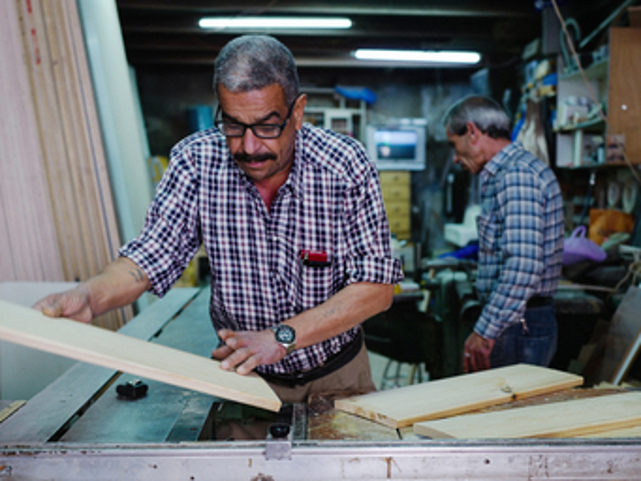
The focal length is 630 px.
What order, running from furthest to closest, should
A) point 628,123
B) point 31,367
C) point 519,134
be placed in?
point 519,134
point 628,123
point 31,367

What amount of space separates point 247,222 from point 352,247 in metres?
0.29

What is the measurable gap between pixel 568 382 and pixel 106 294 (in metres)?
1.14

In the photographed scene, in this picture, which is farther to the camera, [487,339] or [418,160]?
[418,160]

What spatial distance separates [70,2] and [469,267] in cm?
286

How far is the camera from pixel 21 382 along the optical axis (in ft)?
7.95

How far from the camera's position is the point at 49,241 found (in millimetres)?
2967

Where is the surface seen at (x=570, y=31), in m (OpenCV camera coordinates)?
(2.11, -1.76, 5.27)

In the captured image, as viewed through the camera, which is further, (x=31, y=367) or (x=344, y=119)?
(x=344, y=119)

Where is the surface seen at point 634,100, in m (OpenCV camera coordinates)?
(2.09, -0.93, 4.10)

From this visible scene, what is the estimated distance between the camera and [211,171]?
5.70 ft

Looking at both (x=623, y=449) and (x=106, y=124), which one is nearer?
(x=623, y=449)

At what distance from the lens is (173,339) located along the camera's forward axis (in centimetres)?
218

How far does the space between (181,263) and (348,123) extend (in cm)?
742

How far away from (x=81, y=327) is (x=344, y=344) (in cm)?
82

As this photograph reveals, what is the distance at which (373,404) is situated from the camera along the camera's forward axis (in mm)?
1360

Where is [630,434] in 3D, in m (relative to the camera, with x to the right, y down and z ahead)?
(0.62, 0.39, 1.18)

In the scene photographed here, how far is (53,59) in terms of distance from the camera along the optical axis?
3095mm

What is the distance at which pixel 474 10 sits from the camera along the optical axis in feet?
19.5

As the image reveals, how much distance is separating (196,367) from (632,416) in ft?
2.94

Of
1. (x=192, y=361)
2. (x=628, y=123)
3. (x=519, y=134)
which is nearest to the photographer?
(x=192, y=361)

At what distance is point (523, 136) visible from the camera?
5708mm

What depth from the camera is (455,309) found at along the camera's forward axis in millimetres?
3870
